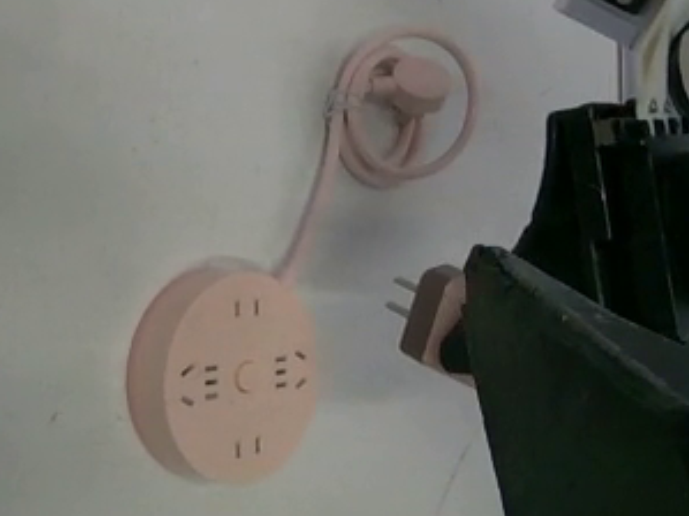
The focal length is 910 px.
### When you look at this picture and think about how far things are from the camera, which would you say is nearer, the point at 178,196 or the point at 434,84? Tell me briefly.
That's the point at 178,196.

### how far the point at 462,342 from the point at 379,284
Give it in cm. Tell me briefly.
Approximately 17.3 centimeters.

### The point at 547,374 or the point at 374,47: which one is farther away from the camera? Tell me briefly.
The point at 374,47 is the farther one.

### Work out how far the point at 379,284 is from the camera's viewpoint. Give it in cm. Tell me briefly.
Around 55.8 centimeters.

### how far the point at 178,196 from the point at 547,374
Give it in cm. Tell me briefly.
approx 34.3 centimeters

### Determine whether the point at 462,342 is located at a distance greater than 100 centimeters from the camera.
No.

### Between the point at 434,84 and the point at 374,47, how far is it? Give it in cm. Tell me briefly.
Roughly 4.3 centimeters.

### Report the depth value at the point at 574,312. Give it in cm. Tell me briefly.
Around 11.6 centimeters.

